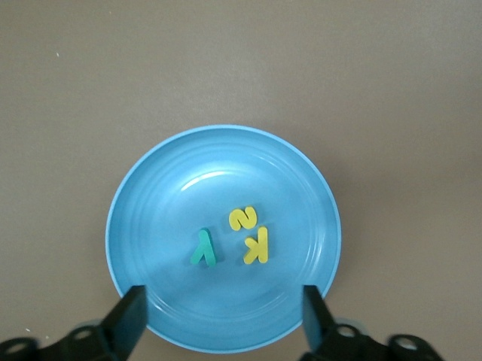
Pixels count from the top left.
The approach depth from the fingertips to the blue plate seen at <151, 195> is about 3.6in.
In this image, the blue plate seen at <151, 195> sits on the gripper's left.
